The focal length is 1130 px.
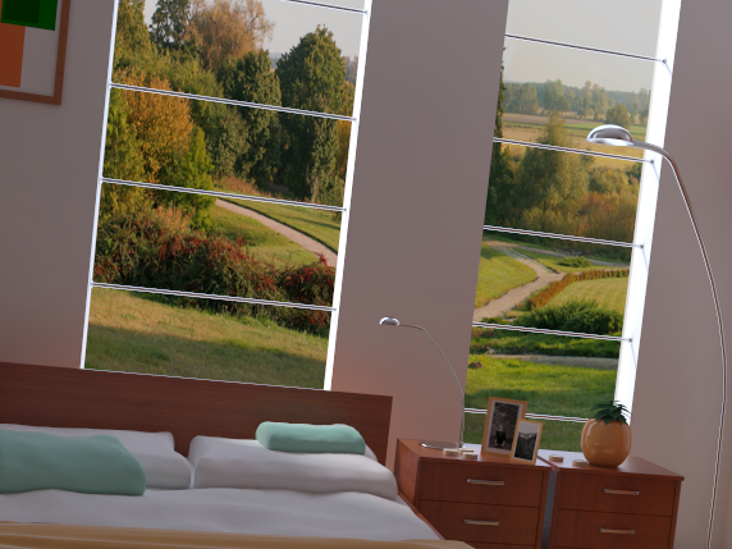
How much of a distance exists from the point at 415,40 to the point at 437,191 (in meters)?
0.56

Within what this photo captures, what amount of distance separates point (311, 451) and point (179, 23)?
10.7ft

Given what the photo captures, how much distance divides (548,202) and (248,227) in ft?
5.41

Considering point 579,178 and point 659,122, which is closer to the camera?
point 659,122

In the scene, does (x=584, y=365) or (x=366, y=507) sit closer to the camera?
(x=366, y=507)

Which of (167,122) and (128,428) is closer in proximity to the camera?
(128,428)

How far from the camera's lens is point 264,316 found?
246 inches

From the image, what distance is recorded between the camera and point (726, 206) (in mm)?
4438

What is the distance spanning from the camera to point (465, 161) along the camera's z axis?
4.27m

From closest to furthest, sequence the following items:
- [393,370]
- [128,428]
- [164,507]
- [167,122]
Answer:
[164,507] < [128,428] < [393,370] < [167,122]

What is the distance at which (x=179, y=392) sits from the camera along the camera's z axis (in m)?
3.86

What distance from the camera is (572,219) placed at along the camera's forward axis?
20.5ft

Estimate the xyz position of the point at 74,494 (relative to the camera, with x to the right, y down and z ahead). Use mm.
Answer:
(-754, 572, 2963)

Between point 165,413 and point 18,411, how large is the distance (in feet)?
1.55

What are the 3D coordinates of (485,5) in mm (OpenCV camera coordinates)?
(447, -995, 4269)

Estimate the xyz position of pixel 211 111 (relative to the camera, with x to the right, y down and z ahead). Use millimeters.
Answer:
(-818, -861, 6180)

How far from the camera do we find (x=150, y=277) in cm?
612

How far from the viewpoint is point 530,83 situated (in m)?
6.29

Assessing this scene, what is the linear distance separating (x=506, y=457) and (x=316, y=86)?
3.13 m

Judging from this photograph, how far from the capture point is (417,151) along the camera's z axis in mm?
4237

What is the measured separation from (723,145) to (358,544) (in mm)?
2583

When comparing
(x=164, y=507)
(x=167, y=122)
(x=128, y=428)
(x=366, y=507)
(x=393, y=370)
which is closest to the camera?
(x=164, y=507)

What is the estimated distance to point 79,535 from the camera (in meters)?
2.49
